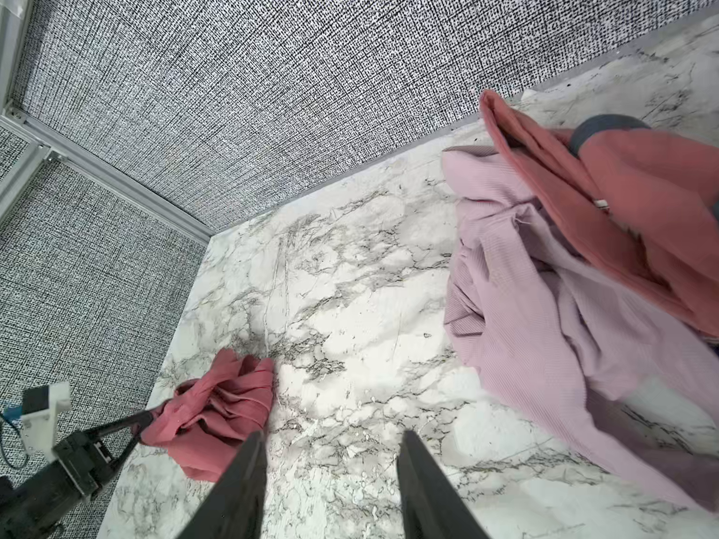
**Question:** Give me the fingertip distance to the pale pink garment at pixel (582, 339).
**Answer:** Approximately 19.5 cm.

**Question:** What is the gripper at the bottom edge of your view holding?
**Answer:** It isn't holding anything; there is only the tabletop between its open fingers.

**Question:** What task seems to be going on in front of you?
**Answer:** It looks like clothes or cloths are being handled, perhaps to sort or fold them.

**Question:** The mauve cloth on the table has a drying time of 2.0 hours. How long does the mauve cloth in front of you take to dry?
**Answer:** The mauve cloth takes 2.0 hours to dry.

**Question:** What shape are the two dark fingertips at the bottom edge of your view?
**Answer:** They are tapered, narrowing toward their tips.

